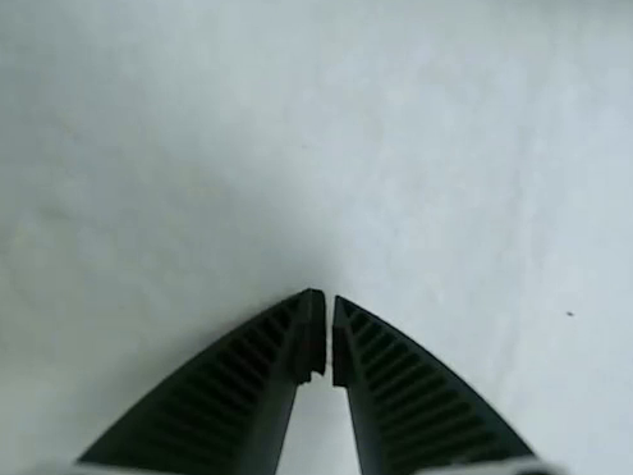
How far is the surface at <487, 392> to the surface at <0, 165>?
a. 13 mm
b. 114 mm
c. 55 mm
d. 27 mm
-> b
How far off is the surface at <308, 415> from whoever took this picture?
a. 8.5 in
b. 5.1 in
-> b
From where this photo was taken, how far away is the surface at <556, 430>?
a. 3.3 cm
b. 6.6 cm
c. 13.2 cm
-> c
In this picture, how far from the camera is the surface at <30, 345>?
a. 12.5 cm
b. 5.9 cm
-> a
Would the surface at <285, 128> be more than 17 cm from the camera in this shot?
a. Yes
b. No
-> b
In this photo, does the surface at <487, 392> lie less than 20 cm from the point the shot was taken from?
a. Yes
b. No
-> a
